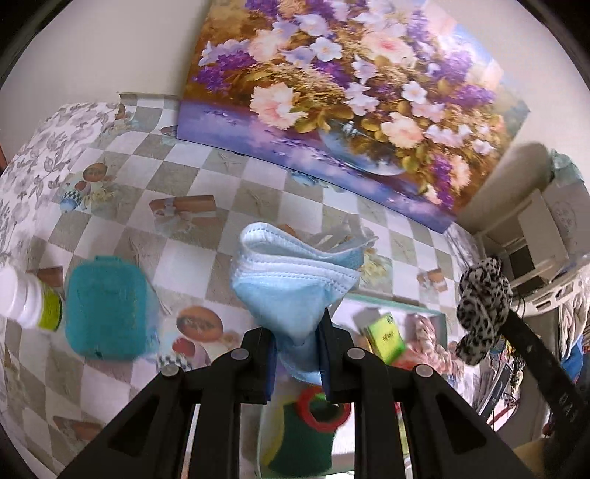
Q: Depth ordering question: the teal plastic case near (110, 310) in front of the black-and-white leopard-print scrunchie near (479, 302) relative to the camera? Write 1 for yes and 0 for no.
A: 0
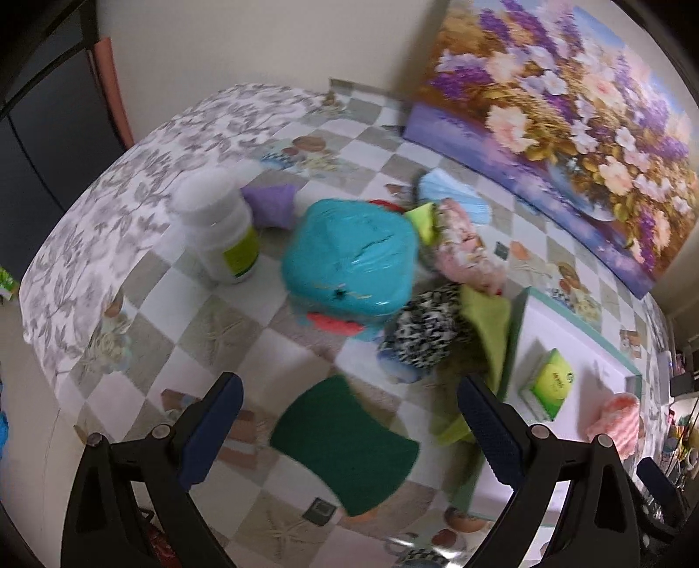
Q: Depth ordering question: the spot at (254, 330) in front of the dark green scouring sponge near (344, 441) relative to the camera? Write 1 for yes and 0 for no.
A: 0
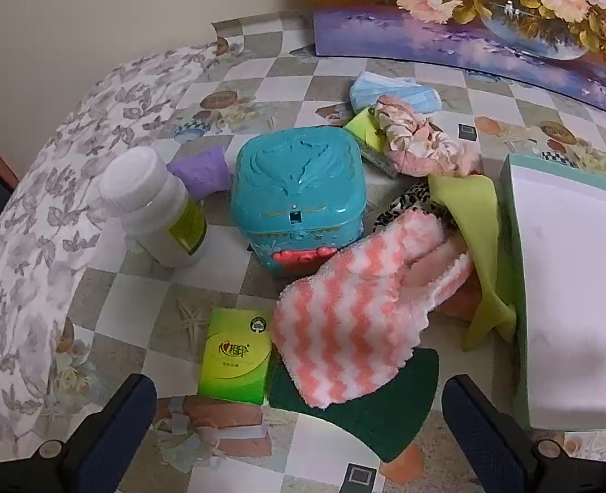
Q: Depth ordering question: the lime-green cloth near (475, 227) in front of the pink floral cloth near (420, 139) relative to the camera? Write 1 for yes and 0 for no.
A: 1
